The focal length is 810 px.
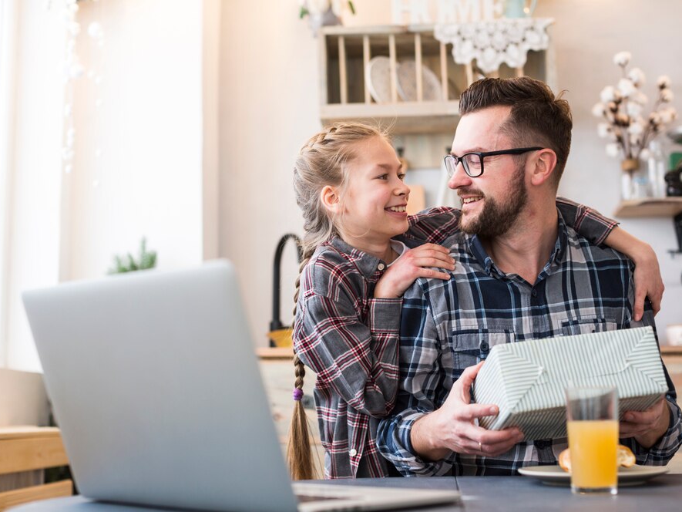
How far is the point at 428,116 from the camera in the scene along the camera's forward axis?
304cm

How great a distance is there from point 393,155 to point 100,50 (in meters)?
1.80

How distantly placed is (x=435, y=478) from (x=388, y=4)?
8.87 feet

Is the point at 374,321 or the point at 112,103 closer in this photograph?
the point at 374,321

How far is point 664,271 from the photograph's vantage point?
324 cm

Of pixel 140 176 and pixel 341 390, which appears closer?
pixel 341 390

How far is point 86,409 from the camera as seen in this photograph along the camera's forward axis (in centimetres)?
78

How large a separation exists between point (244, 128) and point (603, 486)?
275cm

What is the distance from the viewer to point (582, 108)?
334 centimetres

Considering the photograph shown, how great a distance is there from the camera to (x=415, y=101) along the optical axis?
10.2 feet

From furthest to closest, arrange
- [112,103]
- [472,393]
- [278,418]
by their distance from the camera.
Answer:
[112,103] → [278,418] → [472,393]

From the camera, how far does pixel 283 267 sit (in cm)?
331

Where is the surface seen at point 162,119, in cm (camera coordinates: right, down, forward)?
(-69, -52, 312)

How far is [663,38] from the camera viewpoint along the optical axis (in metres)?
3.36

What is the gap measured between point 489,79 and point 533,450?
769mm

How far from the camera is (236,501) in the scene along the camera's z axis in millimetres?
697

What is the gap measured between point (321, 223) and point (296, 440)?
50 centimetres

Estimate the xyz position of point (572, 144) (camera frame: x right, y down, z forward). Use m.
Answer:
(0.95, -0.45, 3.31)

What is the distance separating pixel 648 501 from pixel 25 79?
105 inches

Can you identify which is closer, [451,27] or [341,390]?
[341,390]

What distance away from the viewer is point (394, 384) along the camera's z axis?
1.44 meters

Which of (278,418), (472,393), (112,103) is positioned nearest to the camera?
(472,393)

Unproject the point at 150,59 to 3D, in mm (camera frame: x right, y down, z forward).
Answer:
(-739, -761, 3158)
